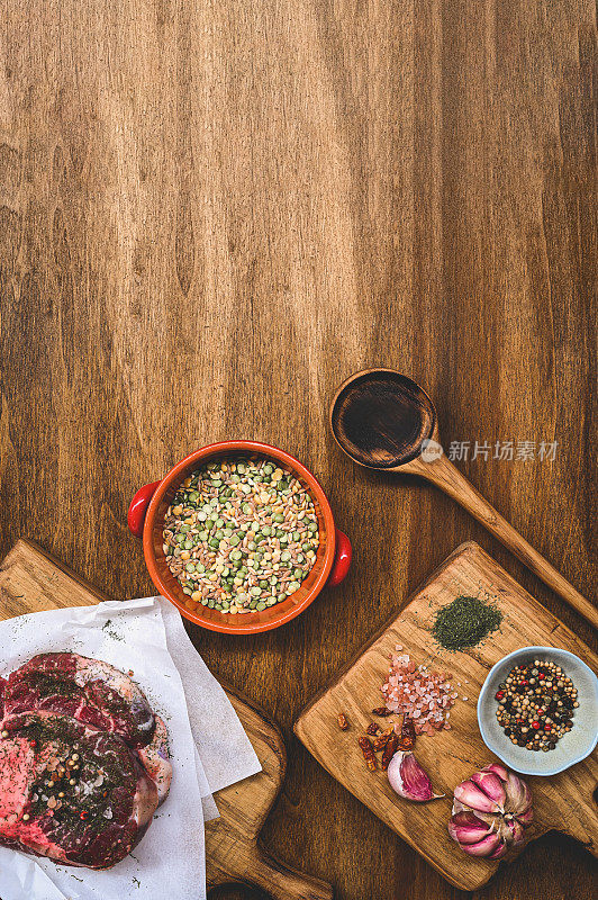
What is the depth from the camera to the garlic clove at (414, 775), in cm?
64.4
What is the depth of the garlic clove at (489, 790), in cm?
63.3
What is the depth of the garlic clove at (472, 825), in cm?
63.1
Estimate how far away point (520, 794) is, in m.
0.635
